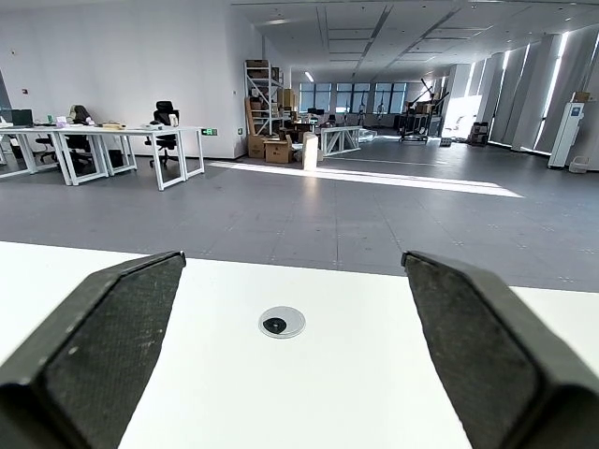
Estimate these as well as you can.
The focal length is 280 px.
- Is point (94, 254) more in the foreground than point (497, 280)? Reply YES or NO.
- NO.
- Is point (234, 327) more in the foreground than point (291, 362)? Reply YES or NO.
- NO.
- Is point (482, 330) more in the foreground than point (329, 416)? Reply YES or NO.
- YES.
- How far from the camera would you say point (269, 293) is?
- 0.415 metres.
